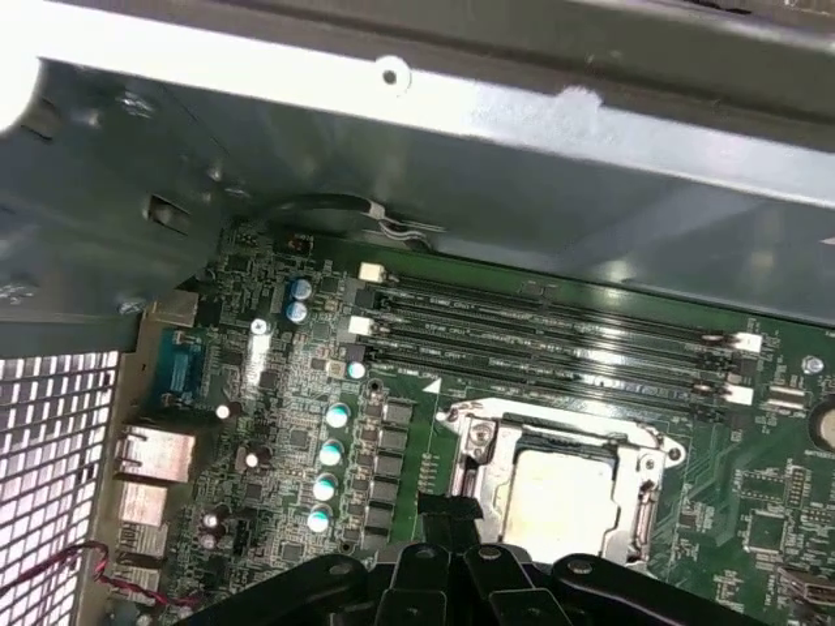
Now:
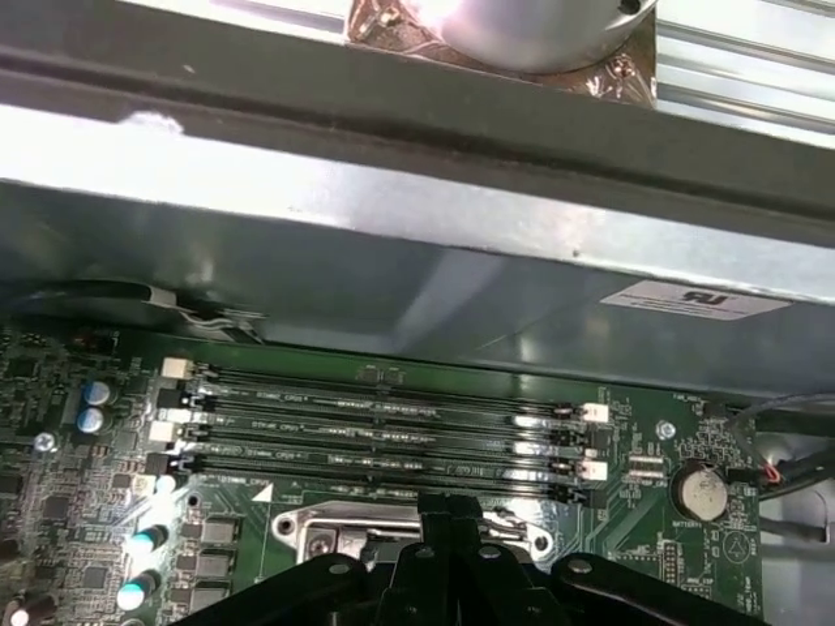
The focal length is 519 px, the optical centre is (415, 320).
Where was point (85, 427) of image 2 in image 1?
[293, 317]
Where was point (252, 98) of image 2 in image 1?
[655, 77]
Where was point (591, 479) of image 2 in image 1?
[734, 402]
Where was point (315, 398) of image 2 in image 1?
[480, 307]
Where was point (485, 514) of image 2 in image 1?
[626, 423]
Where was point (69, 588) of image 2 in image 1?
[280, 444]
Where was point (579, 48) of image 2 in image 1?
out of view
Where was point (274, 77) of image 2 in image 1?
[673, 59]
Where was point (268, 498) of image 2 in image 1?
[436, 390]
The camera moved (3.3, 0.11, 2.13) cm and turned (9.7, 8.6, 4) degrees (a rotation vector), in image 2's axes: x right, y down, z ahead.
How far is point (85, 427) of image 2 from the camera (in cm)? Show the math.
Match in image 1: (293, 317)
Lens distortion: small
Without the rotation = (293, 317) rotated by (-9.7, -8.6, -4) degrees = (208, 420)
Shift in x = 208 - 85 = 123 px
Pixels from centre = 208 - 415 = -207 px
Depth = (focal length · move right - pixels from centre · move ahead) / shift = (519 · 3.3 - (-207) · 2.13) / 123 = (1712.7 - (-440.91)) / 123 = 2153.61 / 123 = 17.5 cm
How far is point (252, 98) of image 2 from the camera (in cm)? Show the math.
Match in image 1: (655, 77)
Lens distortion: small
Without the rotation = (655, 77) rotated by (-9.7, -8.6, -4) degrees = (542, 175)
Shift in x = 542 - 252 = 290 px
Pixels from centre = 542 - 415 = 127 px
Depth = (focal length · move right - pixels from centre · move ahead) / shift = (519 · 3.3 - 127 · 2.13) / 290 = (1712.7 - 270.51) / 290 = 1442.19 / 290 = 5.0 cm
